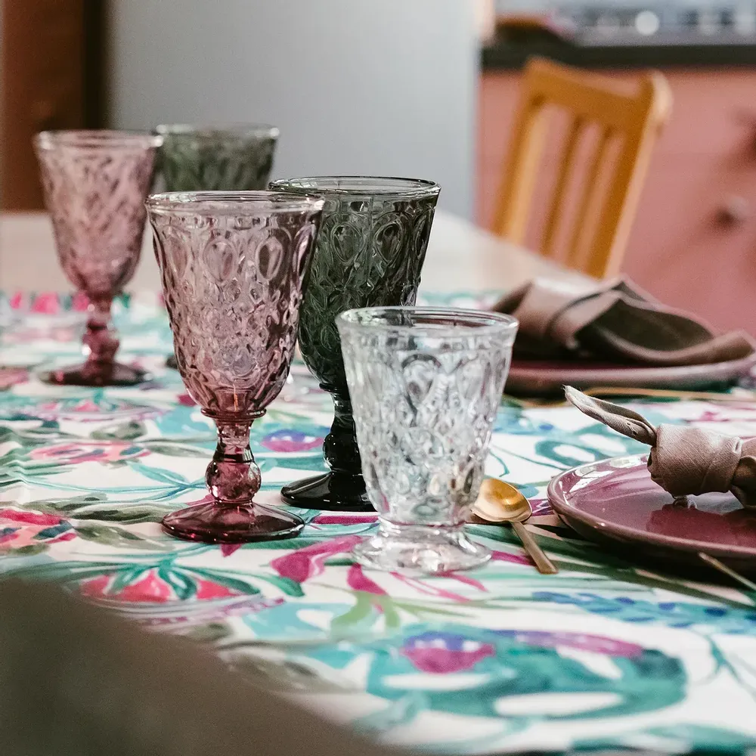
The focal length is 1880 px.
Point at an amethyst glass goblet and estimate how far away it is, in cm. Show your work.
Pixel: (234, 333)
Edge pixels: (231, 542), (234, 194)
Apparent size = sqrt((234 - 231)^2 + (542 - 194)^2) = 348 px
Real size ≈ 17.5 cm
Depth = focal length * real size / apparent size = 1880 * 17.5 / 348 = 94.5 cm
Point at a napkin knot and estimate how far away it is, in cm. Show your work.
Pixel: (693, 460)
Edge pixels: (649, 458), (738, 462)
Apparent size = sqrt((738 - 649)^2 + (462 - 458)^2) = 89 px
Real size ≈ 4.5 cm
Depth = focal length * real size / apparent size = 1880 * 4.5 / 89 = 95.1 cm
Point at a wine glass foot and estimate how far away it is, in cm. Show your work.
Pixel: (230, 523)
Edge pixels: (162, 523), (303, 525)
Apparent size = sqrt((303 - 162)^2 + (525 - 523)^2) = 141 px
Real size ≈ 7.1 cm
Depth = focal length * real size / apparent size = 1880 * 7.1 / 141 = 94.7 cm
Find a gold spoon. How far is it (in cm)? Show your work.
Pixel: (512, 513)
Edge pixels: (483, 481), (555, 574)
Apparent size = sqrt((555 - 483)^2 + (574 - 481)^2) = 118 px
Real size ≈ 6.1 cm
Depth = focal length * real size / apparent size = 1880 * 6.1 / 118 = 97.2 cm
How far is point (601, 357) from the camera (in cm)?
134.7
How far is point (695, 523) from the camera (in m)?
0.925
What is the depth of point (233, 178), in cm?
141.3
